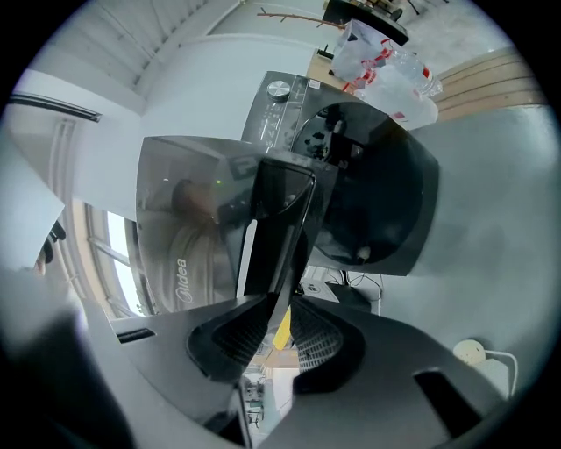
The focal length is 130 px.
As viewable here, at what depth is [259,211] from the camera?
0.319 ft

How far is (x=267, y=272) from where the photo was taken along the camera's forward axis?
3.95 inches

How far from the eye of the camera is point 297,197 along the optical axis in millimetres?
96

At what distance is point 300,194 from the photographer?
0.095 metres

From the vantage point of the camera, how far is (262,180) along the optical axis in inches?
3.75

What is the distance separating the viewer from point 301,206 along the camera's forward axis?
0.096 m

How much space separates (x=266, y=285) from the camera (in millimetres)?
101

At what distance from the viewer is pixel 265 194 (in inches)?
3.78
